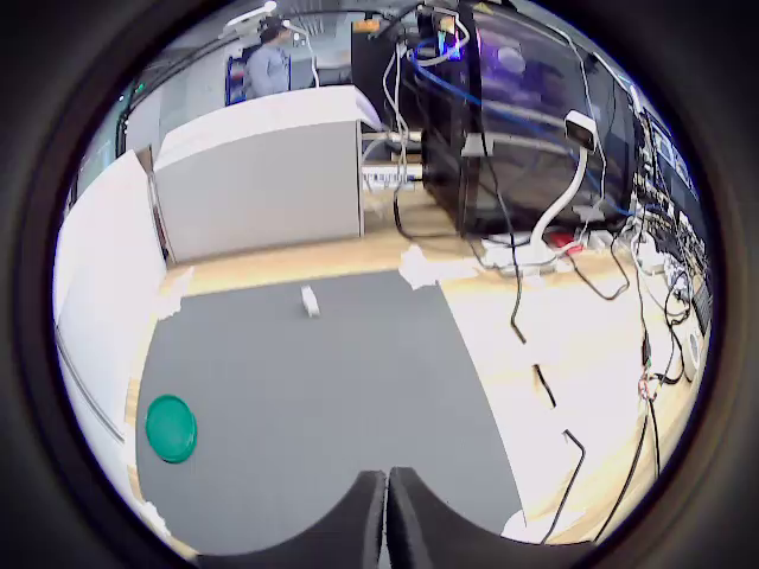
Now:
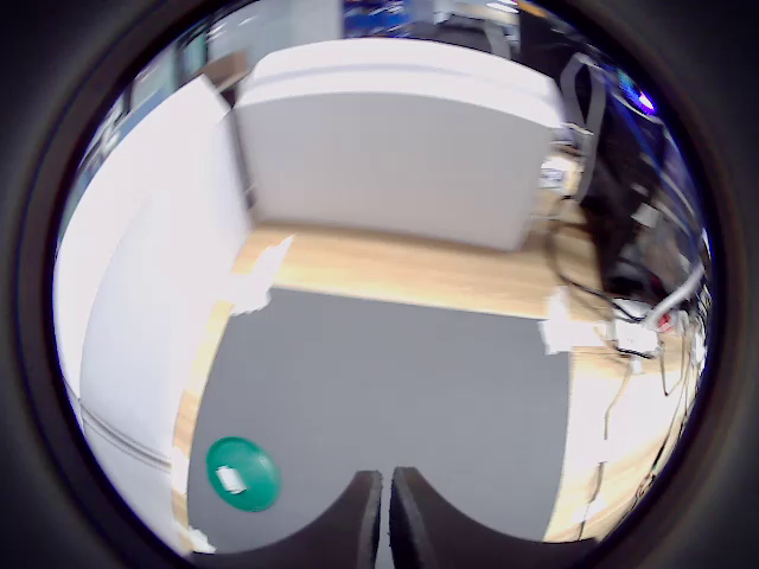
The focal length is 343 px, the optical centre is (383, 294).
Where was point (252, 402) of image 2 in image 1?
[175, 372]
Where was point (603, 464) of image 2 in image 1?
[537, 366]
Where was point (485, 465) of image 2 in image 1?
[371, 381]
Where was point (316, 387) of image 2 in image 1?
[217, 349]
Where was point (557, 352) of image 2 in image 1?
[422, 286]
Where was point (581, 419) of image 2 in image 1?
[472, 330]
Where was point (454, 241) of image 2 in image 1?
[315, 238]
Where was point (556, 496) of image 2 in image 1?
[482, 404]
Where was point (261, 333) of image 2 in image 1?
[179, 326]
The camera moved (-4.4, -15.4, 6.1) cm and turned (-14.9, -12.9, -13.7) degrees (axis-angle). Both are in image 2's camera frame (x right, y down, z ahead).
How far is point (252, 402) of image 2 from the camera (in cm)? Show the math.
Same point in image 1: (175, 372)
Lens distortion: too large to triangulate
Estimated depth ≈ 29.5 cm
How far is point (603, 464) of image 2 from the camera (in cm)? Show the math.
Same point in image 1: (537, 366)
Lens distortion: too large to triangulate
Estimated depth ≈ 21.9 cm
